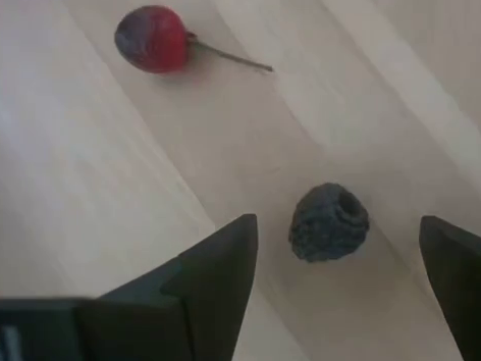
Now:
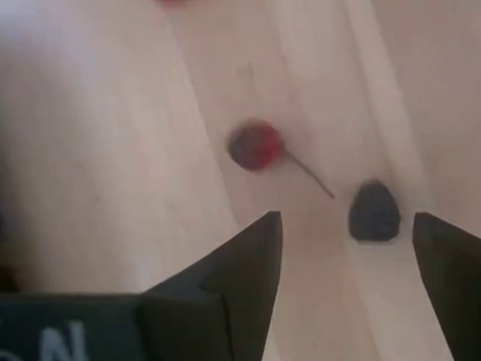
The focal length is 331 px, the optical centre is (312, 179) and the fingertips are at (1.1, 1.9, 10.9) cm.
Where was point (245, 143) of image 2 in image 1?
[131, 28]
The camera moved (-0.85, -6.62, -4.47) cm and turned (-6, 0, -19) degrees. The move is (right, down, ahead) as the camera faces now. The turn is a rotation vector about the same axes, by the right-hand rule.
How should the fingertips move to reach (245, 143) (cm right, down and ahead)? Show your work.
Match in image 1: (131, 28)
Lens distortion: small
Corrected for the turn = (131, 28) rotated by (6, 0, 19) degrees = (188, -71)
Shift in y = -71 − 143 = -214 px
Pixels from centre = -71 − 179 = -250 px
Depth = (focal length × move down − pixels from centre × move ahead) ÷ shift = (331 × (-6.62) − (-250) × (-4.47)) ÷ (-214) = (-2191.22 − 1117.5) ÷ (-214) = -3308.72 ÷ (-214) = 15.5 cm
Right of the camera = (x − centre x) × depth ÷ focal length = (245 − 312) × 15.5 ÷ 331 = -3.1 cm
Down from the camera = (y − centre y) × depth ÷ focal length = (143 − 179) × 15.5 ÷ 331 = -1.7 cm
From the fingertips = (right, down, depth) − fingertips = (-3.1, -1.7, 15.5) − (1.1, 1.9, 10.9) = (-4.2, -3.6, 4.6) cm
Between the fingers? no
